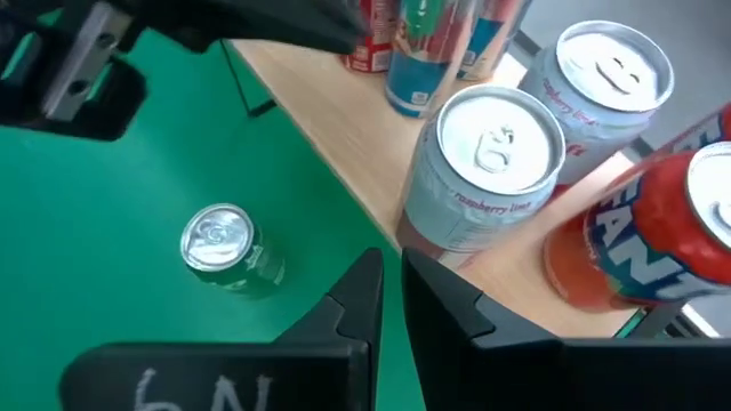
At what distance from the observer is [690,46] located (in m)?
1.611

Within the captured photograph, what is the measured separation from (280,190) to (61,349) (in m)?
0.264

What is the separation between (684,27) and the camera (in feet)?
5.414

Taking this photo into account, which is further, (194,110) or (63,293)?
(194,110)

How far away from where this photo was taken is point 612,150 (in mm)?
185

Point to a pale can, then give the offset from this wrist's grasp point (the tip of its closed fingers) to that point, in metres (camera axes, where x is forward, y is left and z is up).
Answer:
(480, 171), offset (0.045, -0.038, 0.031)

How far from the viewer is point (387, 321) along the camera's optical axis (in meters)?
0.383

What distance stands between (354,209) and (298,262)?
0.086 metres

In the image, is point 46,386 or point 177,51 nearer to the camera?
point 46,386

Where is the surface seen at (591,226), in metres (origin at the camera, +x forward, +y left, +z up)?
(0.201, -0.124, -0.013)

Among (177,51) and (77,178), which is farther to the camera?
(177,51)

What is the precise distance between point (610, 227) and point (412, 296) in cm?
14.6

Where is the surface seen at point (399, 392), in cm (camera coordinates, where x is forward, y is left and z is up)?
(35.9, -3.5, -18.4)

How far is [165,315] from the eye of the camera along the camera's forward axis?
37.5cm

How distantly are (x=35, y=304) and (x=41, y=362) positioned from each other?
0.059m

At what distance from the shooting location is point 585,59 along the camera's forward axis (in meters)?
0.173

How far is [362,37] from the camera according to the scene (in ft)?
0.365

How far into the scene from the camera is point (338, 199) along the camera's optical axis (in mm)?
431
